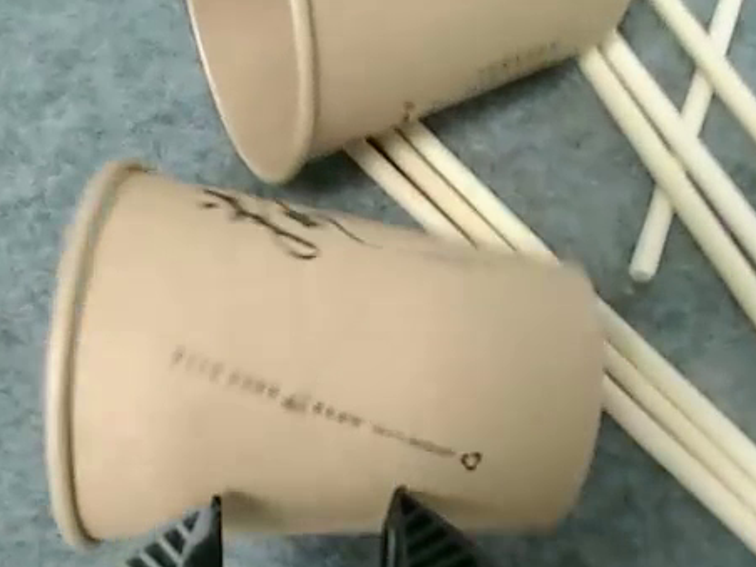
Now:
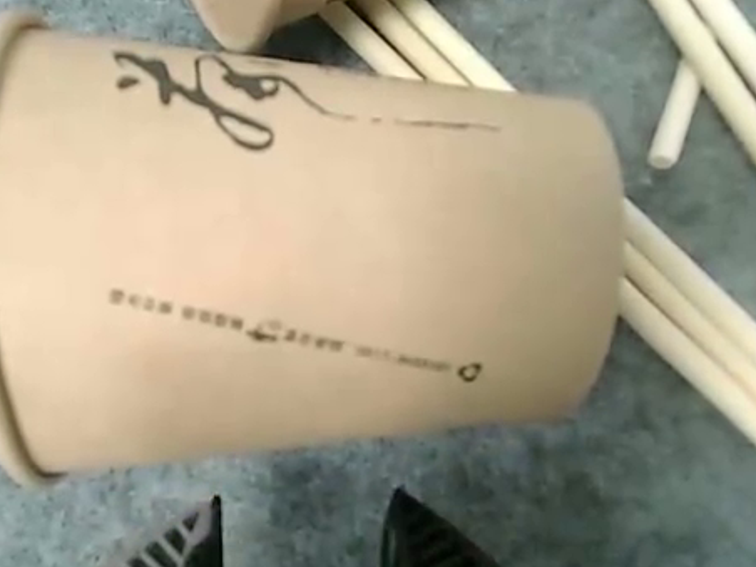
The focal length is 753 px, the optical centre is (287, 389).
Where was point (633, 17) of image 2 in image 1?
[613, 148]
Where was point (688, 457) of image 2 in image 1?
[670, 539]
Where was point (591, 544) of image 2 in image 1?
out of view
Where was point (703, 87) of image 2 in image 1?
[675, 212]
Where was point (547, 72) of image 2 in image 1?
[538, 195]
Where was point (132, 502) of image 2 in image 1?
out of view
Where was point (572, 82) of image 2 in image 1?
[559, 205]
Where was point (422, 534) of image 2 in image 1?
on the gripper
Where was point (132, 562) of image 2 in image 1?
on the gripper
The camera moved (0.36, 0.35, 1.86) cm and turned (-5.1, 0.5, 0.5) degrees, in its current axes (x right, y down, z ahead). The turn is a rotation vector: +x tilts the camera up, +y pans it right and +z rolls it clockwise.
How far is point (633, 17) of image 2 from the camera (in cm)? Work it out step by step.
In image 1: (613, 148)
Lens distortion: small
Without the rotation = (613, 148) rotated by (5.1, -0.5, -0.5) degrees = (614, 70)
Disparity in y = 70 − 17 = 53 px
Pixels from centre = 70 − 389 = -319 px
Depth = (focal length × move down − pixels from centre × move ahead) ÷ disparity = (753 × 0.35 − (-319) × 1.86) ÷ 53 = (263.55 − (-593.34)) ÷ 53 = 856.89 ÷ 53 = 16.2 cm
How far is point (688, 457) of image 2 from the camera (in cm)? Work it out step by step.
In image 1: (670, 539)
Lens distortion: small
Without the rotation = (670, 539) rotated by (5.1, -0.5, -0.5) degrees = (658, 467)
Disparity in x = 658 − 688 = -30 px
Pixels from centre = 658 − 287 = 371 px
Depth = (focal length × move right − pixels from centre × move ahead) ÷ disparity = (753 × 0.36 − 371 × 1.86) ÷ (-30) = (271.08 − 690.06) ÷ (-30) = -418.98 ÷ (-30) = 14.0 cm
